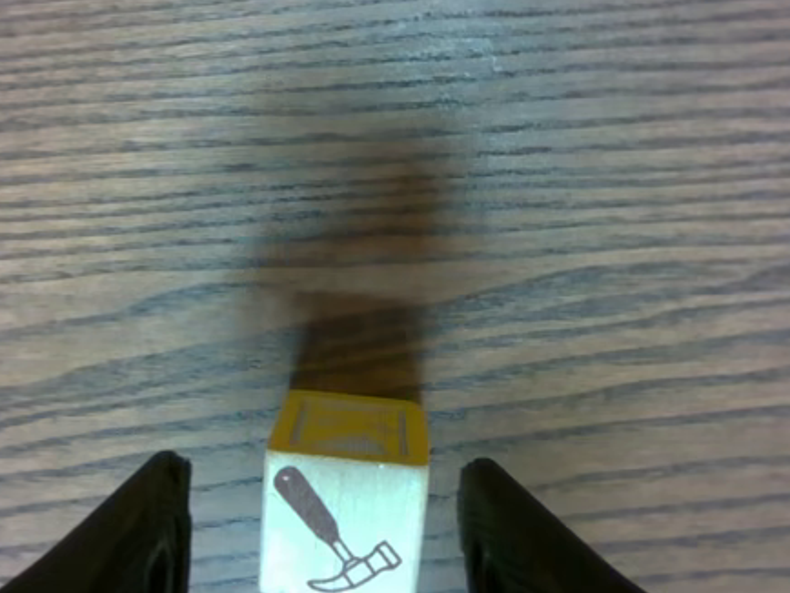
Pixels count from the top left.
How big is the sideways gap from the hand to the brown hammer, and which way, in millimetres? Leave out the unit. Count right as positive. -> 5
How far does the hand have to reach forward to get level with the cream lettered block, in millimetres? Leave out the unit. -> 8
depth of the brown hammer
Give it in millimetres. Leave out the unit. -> 107
